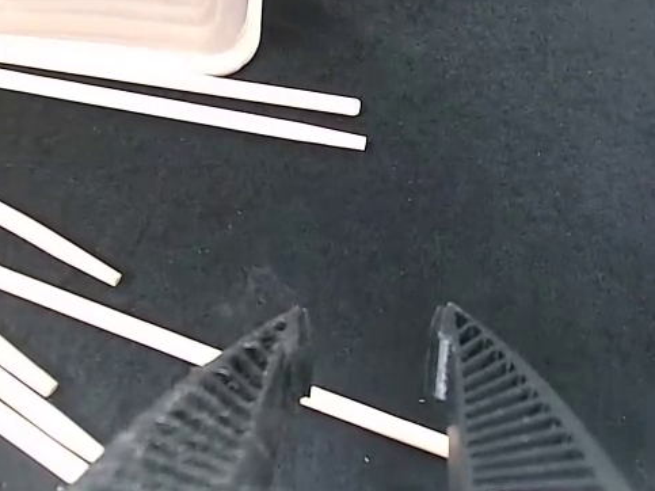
> Estimate the distance from the camera to the spot at pixel <331, 487>.
17.5cm
> For this image, determine the depth of the spot at pixel <149, 488>.
8.4cm
> the spot at pixel <118, 267> vs the spot at pixel <594, 61>, which is further away
The spot at pixel <594, 61>
> Which object has the greater depth, the spot at pixel <467, 448> or the spot at pixel <453, 59>?
The spot at pixel <453, 59>
> Say the depth of the spot at pixel <65, 235>.
19.0cm
> What's the spatial distance between the spot at pixel <149, 488> and the spot at pixel <453, 59>?
18.2cm
